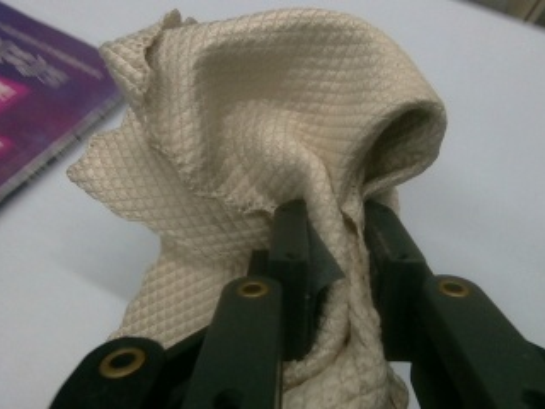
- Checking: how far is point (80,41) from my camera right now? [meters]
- 0.227 m
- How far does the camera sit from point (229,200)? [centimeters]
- 9.8 cm
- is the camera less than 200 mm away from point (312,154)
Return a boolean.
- true
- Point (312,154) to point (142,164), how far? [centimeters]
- 4.7 cm
